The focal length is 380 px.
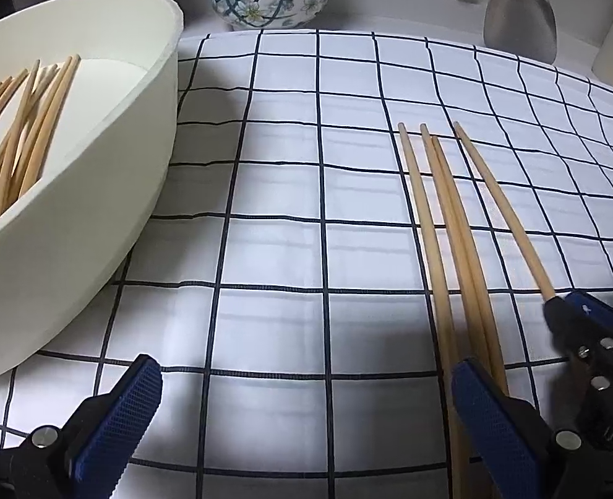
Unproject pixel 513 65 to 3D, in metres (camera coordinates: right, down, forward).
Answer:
(0.189, -0.169, 0.282)

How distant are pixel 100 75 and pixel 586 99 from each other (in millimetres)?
429

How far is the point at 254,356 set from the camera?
0.144 m

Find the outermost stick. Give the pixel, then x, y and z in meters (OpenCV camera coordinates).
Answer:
[502,205], at (0.116, -0.026, 0.203)

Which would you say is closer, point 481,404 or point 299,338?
point 481,404

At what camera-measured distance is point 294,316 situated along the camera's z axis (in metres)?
0.156

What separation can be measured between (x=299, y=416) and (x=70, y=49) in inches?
11.92

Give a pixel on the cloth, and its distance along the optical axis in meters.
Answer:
(283, 187), 0.196 meters

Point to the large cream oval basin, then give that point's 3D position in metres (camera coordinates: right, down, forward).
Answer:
[104,225], at (-0.071, -0.009, 0.121)

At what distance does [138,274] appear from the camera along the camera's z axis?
0.161 m

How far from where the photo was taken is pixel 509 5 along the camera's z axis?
0.272 metres

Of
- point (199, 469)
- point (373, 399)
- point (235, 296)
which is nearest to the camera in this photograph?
point (199, 469)

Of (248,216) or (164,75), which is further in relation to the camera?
(248,216)

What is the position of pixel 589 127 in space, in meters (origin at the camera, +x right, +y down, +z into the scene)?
(0.267, -0.117, 0.272)

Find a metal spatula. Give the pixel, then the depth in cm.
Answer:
(521, 14), 27.5 cm

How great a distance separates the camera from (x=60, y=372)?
130mm

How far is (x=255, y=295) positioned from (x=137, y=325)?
0.053 m

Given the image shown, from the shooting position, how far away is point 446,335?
152mm

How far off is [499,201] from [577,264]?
62 mm

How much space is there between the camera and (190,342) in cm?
14.5

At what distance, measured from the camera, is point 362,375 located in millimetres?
143
